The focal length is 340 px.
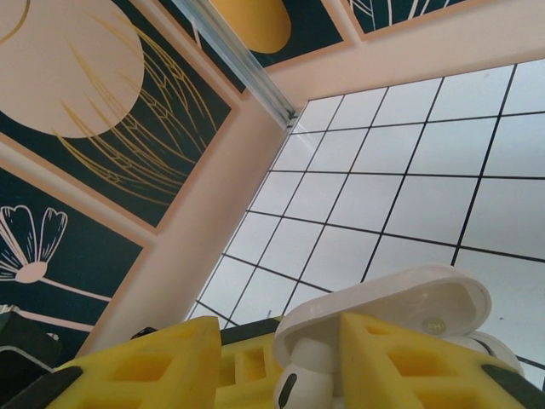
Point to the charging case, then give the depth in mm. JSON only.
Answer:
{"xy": [399, 293], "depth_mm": 87}

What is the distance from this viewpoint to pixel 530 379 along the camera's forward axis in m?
0.29

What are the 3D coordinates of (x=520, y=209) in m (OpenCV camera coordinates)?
(0.277, 0.001, 0.371)

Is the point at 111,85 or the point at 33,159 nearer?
the point at 33,159

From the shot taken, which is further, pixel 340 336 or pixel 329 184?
pixel 329 184

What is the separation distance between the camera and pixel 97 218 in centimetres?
58.0

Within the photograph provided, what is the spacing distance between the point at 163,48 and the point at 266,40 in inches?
8.03

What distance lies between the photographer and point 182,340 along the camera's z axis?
7.5cm

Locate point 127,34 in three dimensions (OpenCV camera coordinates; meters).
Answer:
(-0.256, -0.306, 0.588)

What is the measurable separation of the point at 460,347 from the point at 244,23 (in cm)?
71.9

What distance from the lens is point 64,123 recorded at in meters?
0.54

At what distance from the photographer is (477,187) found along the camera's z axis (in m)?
0.42

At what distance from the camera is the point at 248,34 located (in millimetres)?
683

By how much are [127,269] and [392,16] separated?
0.62 metres

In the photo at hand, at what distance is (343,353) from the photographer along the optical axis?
0.09 meters

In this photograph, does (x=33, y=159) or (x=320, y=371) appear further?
(x=33, y=159)

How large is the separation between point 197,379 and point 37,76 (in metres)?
0.61

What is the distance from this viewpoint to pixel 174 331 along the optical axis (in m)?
0.08
